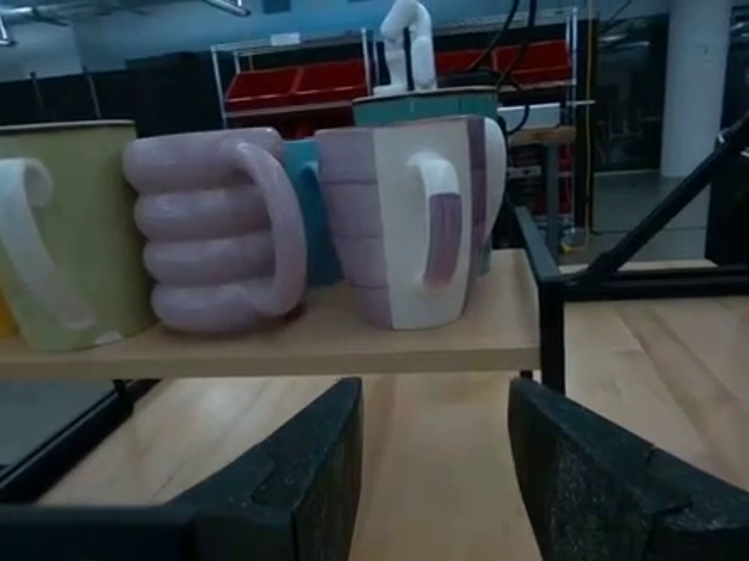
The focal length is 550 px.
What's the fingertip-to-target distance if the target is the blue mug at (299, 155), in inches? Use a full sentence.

The gap from the gripper tips to the blue mug at (299, 155) is around 10.9 inches.

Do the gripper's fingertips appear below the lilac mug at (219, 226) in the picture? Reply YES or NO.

YES.

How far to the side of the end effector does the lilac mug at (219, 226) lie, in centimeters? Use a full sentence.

The side offset from the fingertips to the lilac mug at (219, 226) works out to 10.0 centimeters left.

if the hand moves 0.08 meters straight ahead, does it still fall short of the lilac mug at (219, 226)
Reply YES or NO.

YES

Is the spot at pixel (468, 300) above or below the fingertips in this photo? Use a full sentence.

In the photo, the spot at pixel (468, 300) is above the fingertips.

